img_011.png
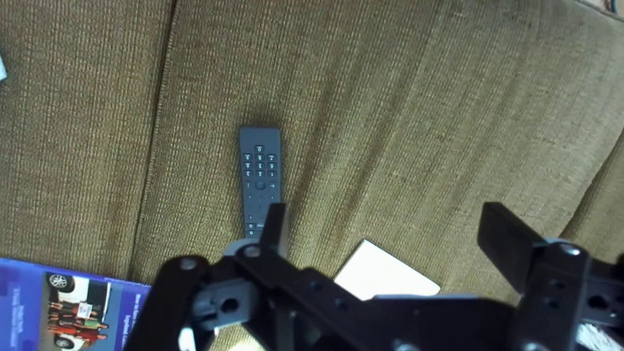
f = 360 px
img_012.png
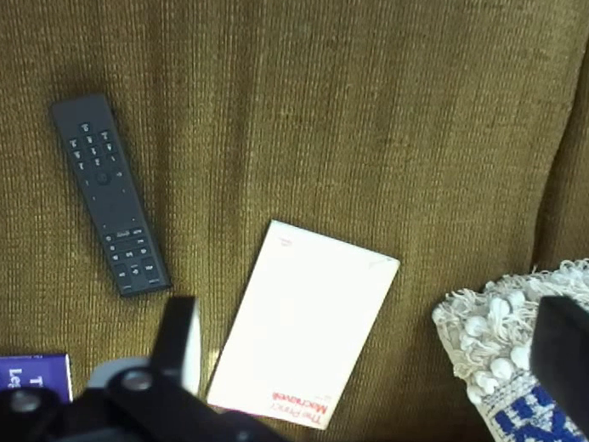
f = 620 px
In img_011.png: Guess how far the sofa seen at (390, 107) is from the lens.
39.1 cm, roughly.
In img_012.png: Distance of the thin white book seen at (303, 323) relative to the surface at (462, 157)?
approx 20.4 cm
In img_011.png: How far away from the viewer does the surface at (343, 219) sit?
Approximately 43.2 cm.
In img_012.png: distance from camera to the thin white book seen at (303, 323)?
About 57.9 cm.
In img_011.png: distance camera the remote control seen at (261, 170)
About 39.7 cm.
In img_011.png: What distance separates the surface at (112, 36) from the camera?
I'd estimate 37.2 cm.
